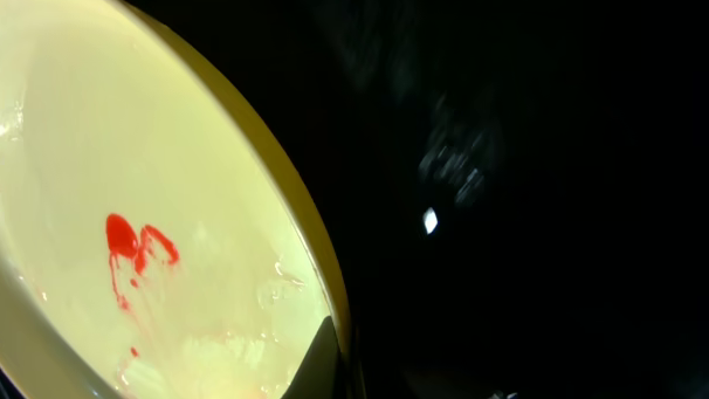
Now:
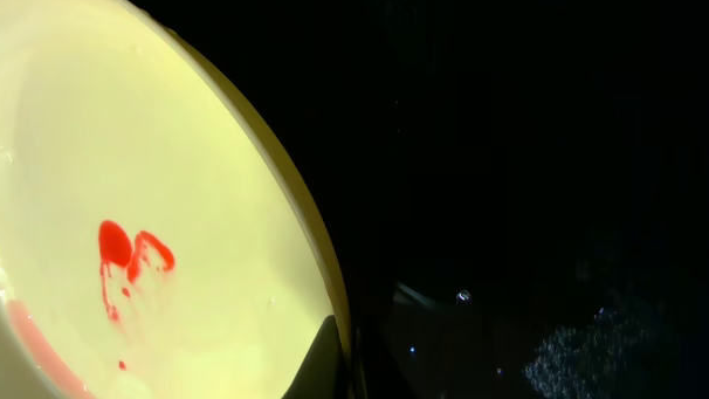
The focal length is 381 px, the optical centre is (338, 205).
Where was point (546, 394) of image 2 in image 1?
out of view
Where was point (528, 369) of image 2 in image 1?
out of view
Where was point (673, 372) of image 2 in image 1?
out of view
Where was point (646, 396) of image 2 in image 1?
out of view
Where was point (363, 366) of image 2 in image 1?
on the gripper
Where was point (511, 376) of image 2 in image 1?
out of view
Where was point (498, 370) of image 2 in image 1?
out of view
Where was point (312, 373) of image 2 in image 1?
on the gripper
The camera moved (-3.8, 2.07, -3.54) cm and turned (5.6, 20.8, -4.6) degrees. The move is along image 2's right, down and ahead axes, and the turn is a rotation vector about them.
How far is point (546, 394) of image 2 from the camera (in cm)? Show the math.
Match in image 1: out of view, so can't triangulate
Depth: about 11.5 cm
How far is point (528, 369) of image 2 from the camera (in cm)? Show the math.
Match in image 1: out of view, so can't triangulate
Depth: about 11.5 cm
